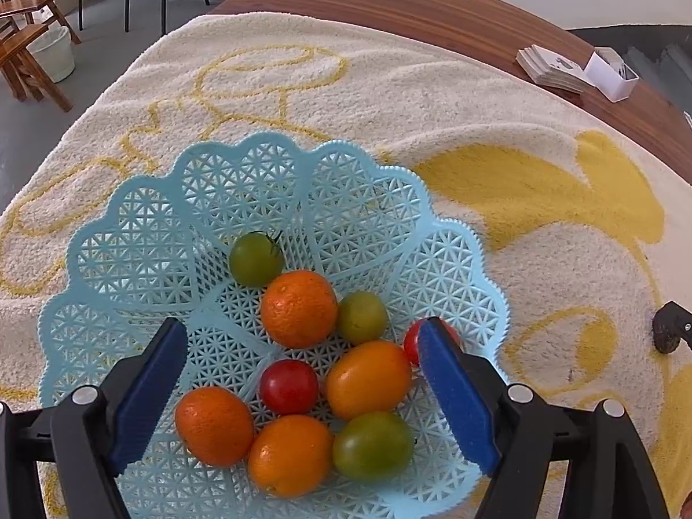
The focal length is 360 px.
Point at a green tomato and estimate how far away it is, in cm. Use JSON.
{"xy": [372, 449], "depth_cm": 11.9}
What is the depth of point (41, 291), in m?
0.194
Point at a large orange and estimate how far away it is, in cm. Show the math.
Location: (298, 311)
Edges: (260, 319), (336, 300)
Span in the image = √((336 - 260)² + (319 - 300)²) = 78 px
Physical span ≈ 3.7 cm
Depth = focal length · physical span / span in the image = 360 · 3.7 / 78 = 17.1 cm
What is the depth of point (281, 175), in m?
0.201
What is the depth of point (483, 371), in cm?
8.1
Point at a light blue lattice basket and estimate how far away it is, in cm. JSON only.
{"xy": [359, 222], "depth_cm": 20.0}
